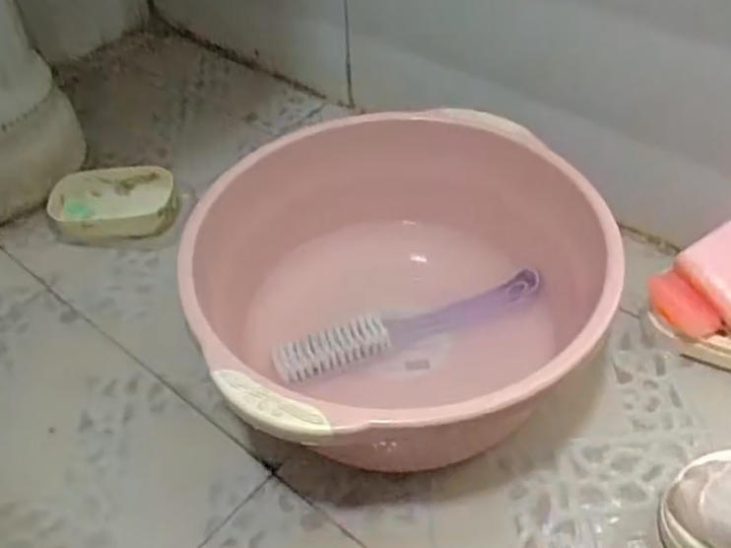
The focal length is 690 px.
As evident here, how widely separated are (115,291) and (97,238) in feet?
0.241

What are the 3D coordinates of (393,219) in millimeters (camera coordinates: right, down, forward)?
(27, -52, 653)

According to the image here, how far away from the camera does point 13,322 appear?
626 mm

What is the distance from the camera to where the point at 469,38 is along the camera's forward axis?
0.781 m

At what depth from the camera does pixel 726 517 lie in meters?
0.433

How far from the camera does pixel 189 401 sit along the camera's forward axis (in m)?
0.555

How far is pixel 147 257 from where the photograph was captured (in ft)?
2.220

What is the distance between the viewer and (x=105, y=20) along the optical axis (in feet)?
3.015

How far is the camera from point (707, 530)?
43.3cm

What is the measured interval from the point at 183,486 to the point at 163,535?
3.8 cm

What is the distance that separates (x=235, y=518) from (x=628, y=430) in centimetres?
30.1

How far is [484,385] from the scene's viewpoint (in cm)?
56.1

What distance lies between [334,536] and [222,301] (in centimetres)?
21.7

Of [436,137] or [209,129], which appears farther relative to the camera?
[209,129]

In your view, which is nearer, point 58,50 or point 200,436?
point 200,436

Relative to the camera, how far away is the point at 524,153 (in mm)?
565

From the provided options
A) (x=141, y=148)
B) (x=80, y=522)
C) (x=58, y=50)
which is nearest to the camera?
(x=80, y=522)

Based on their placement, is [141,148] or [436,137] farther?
[141,148]

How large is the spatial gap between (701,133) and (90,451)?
58.9 centimetres

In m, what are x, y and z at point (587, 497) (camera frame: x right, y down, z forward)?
(0.157, 0.158, 0.490)

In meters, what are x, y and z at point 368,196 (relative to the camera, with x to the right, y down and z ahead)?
(0.003, -0.070, 0.625)

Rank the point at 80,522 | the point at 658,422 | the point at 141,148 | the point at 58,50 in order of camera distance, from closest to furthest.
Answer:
the point at 80,522 < the point at 658,422 < the point at 141,148 < the point at 58,50

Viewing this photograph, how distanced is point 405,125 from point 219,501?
339 mm
